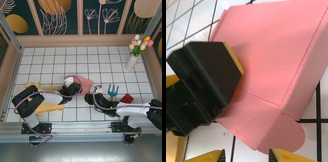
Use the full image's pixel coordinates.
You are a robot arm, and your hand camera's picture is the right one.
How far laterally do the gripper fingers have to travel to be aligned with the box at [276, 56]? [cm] 2.7 right
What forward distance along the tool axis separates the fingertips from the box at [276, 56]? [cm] 8.0
